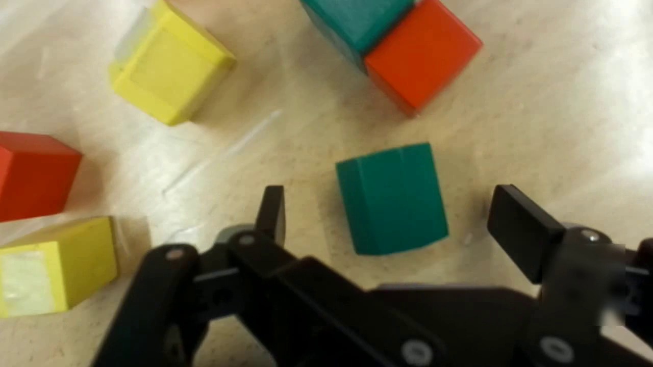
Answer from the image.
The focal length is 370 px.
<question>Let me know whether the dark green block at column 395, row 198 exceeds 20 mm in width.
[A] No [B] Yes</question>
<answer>[B] Yes</answer>
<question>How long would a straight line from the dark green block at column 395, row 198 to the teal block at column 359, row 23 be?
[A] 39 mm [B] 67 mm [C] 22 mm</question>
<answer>[B] 67 mm</answer>
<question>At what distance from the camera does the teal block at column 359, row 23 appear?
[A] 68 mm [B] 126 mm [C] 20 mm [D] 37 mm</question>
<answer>[B] 126 mm</answer>
